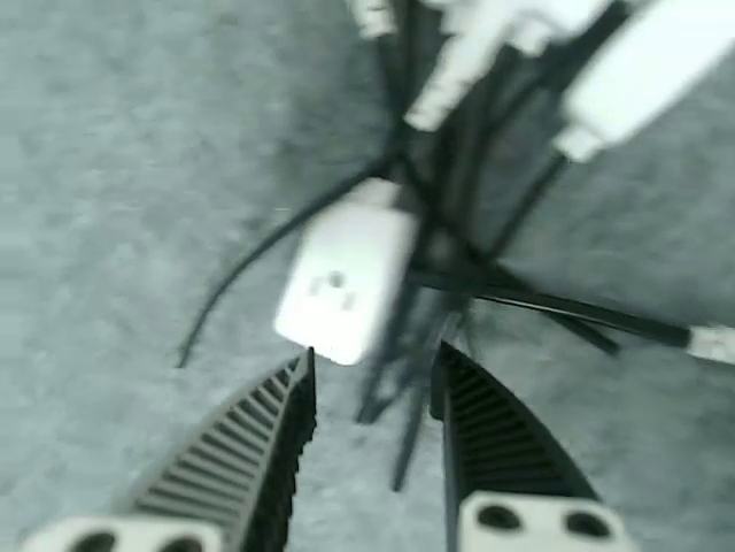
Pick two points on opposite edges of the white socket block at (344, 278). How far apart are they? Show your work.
Real span ≈ 5.7 cm
Edges: (319, 350), (380, 179)
Span in pixels = √((380 − 319)² + (350 − 179)²) = 182 px
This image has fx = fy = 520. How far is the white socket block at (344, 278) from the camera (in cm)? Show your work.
Depth = focal length × real span / span in pixels = 520 × 5.7 / 182 = 16.3 cm
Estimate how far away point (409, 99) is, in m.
0.168
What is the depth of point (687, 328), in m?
0.162
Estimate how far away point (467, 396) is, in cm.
10.8
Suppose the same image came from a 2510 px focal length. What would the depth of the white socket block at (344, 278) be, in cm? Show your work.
Depth = focal length × real span / span in pixels = 2510 × 5.7 / 182 = 78.6 cm
